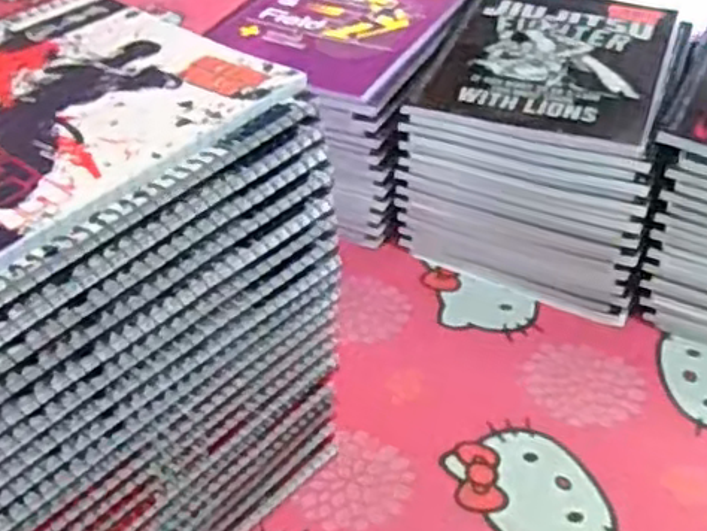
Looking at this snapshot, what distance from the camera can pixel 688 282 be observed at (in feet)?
1.77

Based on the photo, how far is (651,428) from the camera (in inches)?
20.08

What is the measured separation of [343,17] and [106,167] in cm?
38.5

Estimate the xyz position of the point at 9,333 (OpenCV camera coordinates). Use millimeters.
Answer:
(-111, 22, 283)

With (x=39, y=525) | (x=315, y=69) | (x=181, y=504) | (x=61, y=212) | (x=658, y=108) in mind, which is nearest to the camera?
(x=61, y=212)

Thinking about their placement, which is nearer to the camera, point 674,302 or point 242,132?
point 242,132

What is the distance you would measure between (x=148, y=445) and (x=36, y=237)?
11.4 centimetres

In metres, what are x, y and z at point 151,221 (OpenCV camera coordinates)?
(-0.072, -0.016, 0.313)

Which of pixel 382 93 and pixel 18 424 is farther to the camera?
pixel 382 93

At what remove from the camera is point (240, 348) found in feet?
1.25

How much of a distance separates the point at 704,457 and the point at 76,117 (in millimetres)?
374

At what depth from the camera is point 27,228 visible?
11.34 inches

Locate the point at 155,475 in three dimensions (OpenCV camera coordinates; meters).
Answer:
(-0.084, 0.088, 0.379)

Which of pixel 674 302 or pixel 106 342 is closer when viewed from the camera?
pixel 106 342

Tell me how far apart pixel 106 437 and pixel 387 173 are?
0.30 metres

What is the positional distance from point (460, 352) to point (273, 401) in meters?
0.16

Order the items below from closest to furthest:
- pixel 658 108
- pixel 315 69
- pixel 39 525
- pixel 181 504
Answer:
pixel 39 525
pixel 181 504
pixel 658 108
pixel 315 69

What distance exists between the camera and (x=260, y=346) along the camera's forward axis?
394 mm

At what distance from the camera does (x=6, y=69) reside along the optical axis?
366 millimetres

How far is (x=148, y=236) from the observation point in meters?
0.31

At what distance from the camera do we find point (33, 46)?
38.3 cm

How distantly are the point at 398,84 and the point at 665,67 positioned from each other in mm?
176

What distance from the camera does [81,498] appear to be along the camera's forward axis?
0.35 m
